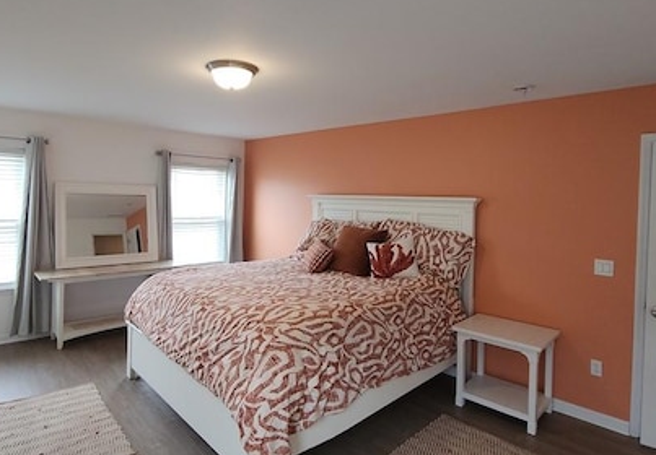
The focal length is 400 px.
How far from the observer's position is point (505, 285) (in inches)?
134

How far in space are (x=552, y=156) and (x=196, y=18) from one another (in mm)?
2723

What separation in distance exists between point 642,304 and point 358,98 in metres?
2.48

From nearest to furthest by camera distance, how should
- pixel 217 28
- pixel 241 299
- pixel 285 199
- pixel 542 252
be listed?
pixel 217 28, pixel 241 299, pixel 542 252, pixel 285 199

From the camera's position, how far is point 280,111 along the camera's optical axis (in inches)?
150

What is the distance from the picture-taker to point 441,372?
11.9 ft

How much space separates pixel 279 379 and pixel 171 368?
3.71ft

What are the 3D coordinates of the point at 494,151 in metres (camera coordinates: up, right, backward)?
(0.66, 1.41, -3.44)

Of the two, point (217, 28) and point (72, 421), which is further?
point (72, 421)

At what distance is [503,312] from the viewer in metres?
3.43

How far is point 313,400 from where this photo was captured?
7.12 ft

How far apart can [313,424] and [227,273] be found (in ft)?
5.48

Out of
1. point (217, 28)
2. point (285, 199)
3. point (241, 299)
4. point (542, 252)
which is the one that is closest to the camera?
point (217, 28)

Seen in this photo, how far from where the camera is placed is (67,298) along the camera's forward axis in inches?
173

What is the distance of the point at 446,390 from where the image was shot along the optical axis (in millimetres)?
3481

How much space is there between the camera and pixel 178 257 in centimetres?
529

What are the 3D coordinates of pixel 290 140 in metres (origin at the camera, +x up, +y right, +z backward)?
(1.18, -0.51, -5.27)

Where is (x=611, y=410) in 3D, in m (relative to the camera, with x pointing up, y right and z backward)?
(-1.27, 1.98, -2.95)

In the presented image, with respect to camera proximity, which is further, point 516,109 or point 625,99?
point 516,109

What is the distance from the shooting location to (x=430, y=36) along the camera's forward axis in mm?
1985

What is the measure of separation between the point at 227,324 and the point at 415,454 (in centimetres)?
143

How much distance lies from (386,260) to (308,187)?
6.22 feet

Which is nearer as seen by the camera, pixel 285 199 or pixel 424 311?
pixel 424 311
